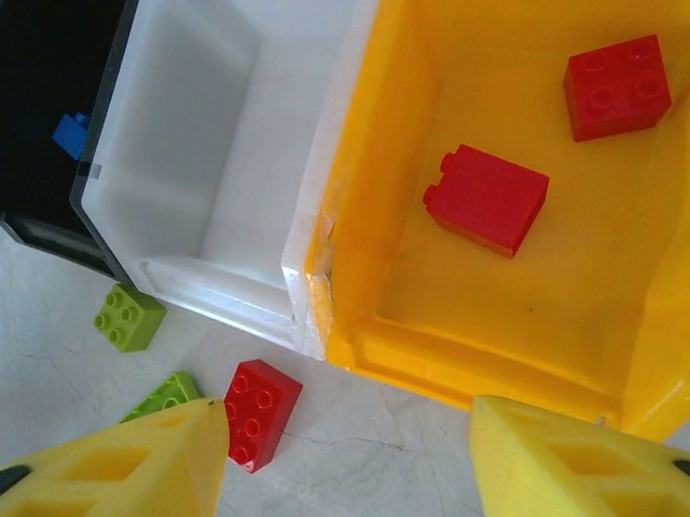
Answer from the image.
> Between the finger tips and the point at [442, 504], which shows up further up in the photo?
The finger tips
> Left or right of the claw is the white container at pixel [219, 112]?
Left
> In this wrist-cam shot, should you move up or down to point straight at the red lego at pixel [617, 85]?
Up
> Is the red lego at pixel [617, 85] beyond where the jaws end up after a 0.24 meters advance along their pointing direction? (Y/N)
N
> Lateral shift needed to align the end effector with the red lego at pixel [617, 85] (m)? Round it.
0.11 meters to the right
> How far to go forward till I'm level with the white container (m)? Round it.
0.18 meters
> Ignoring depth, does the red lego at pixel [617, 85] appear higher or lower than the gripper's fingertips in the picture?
Higher
